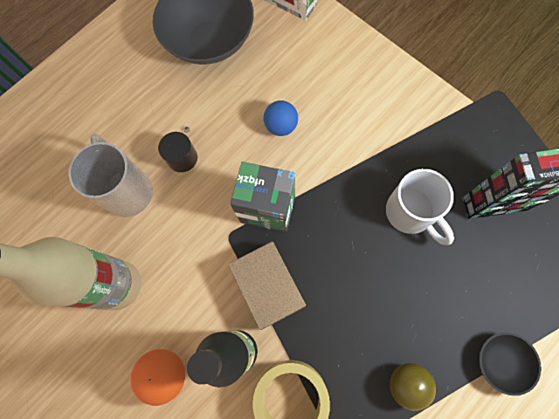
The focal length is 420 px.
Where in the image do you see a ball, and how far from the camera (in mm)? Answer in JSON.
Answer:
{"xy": [412, 387], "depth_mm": 536}

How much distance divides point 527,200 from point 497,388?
25.7 centimetres

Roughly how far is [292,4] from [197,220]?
0.414 metres

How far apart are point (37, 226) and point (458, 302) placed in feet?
2.178

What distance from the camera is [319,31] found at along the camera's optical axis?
0.751 m

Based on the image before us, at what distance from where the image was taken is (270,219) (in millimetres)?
592

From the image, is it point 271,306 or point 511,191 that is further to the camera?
point 271,306

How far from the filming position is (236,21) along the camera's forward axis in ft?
2.455

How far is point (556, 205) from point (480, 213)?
0.455 feet

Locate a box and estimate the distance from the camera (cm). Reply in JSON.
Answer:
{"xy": [266, 285], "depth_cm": 58.8}

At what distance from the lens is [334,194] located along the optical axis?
66.9cm

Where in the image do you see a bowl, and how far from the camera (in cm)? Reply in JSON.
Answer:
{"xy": [203, 28], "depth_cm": 75.8}

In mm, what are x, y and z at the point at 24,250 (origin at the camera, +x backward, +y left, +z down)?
(-412, 250, 41)

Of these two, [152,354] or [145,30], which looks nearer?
[152,354]

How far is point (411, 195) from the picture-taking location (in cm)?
65.9

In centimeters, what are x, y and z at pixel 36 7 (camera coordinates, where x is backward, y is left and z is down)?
(-181.3, 105.1, -87.3)

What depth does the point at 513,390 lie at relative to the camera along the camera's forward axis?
22.25 inches

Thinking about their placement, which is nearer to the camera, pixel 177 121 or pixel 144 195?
pixel 144 195

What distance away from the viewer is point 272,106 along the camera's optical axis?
2.155 feet

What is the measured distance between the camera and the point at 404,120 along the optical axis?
2.293 feet
